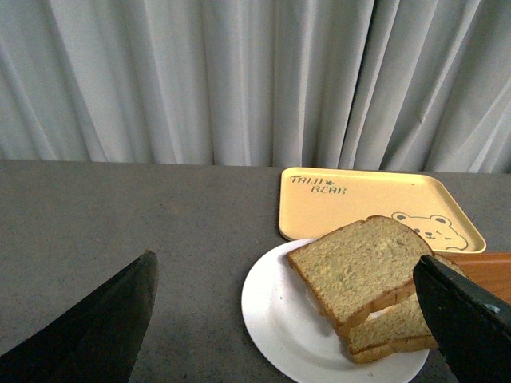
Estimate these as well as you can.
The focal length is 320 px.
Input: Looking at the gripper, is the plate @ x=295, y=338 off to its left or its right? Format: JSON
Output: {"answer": "right"}
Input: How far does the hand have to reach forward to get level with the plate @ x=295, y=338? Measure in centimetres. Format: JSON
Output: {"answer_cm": 14.1}
